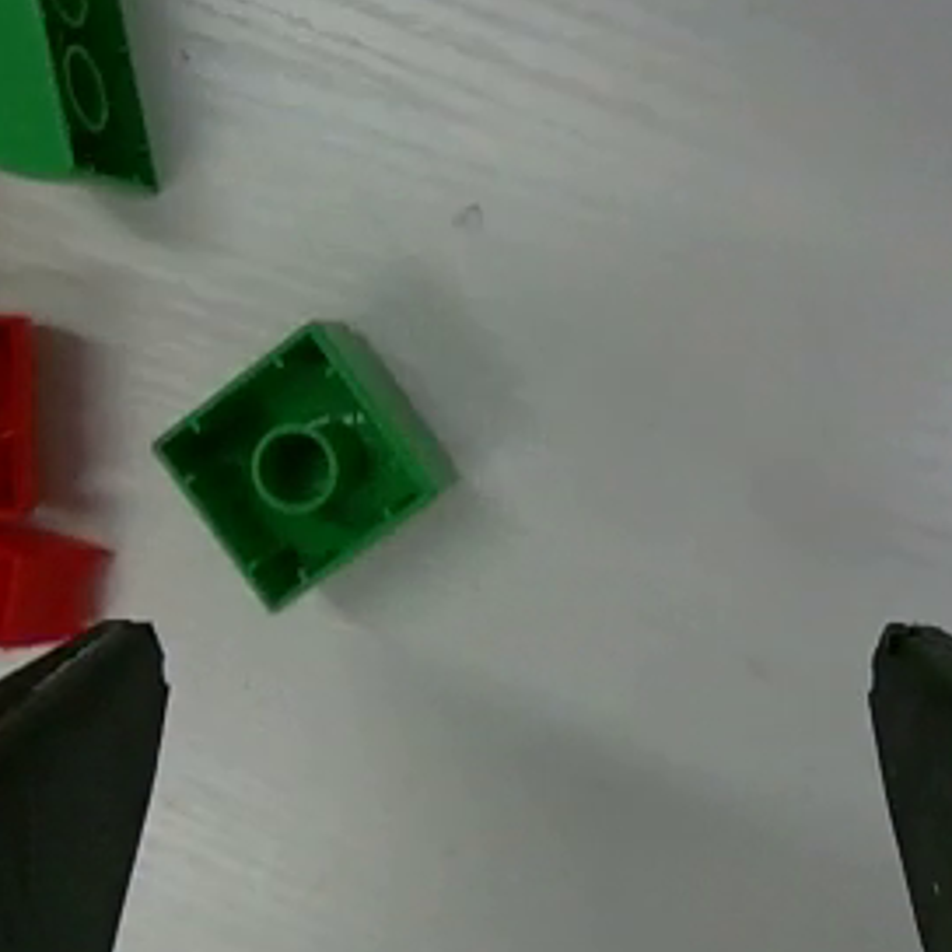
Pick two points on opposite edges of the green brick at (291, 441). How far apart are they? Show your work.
True size ≈ 3.1 cm
Edge pixels: (242, 371), (366, 545)
Size in pixels = √((366 - 242)² + (545 - 371)²) = 214 px
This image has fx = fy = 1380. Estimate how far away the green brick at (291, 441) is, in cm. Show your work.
Depth = focal length · true size / size in pixels = 1380 · 3.1 / 214 = 20.0 cm
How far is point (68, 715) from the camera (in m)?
0.122
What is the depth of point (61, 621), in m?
0.222
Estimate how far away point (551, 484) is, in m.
0.218
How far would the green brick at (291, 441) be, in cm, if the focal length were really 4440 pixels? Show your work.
Depth = focal length · true size / size in pixels = 4440 · 3.1 / 214 = 64.3 cm
